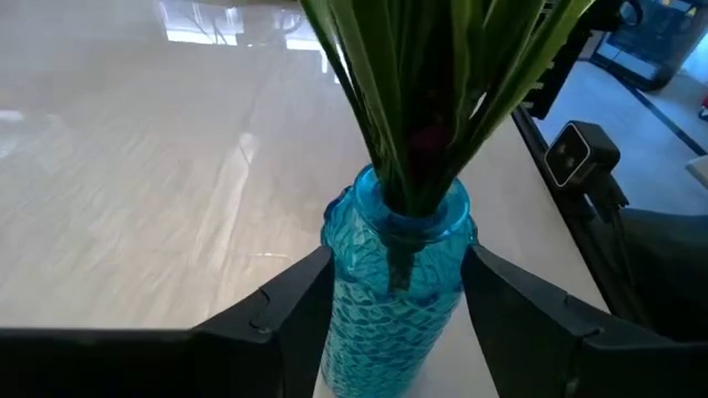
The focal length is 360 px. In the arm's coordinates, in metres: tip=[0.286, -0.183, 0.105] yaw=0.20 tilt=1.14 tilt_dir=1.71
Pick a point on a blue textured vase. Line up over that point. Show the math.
Blue textured vase: at (394, 304)
Going straight down, the gripper lands at: (390, 265)
Error right in the picture ≈ 0.002 m
Error up in the picture ≈ -0.009 m
Picture right, in the arm's axes = (cos(yaw), sin(yaw)) = (cos(0.20), sin(0.20)) = (0.980, 0.199)
Picture up, in the arm's axes = (-sin(yaw), cos(yaw)) = (-0.199, 0.980)
Move = error right × picture right + error up × picture up = 0.002 × (0.980, 0.199) + (-0.009) × (-0.199, 0.980) = (0.004, -0.008) m
Target = tip + move = (0.286, -0.183) + (0.004, -0.008) = (0.290, -0.191) m
Length of the move = √(0.004² + (-0.008)²) = 0.009 m
Lined up already (within 0.02 m)? 0.009 < 0.02, so yes
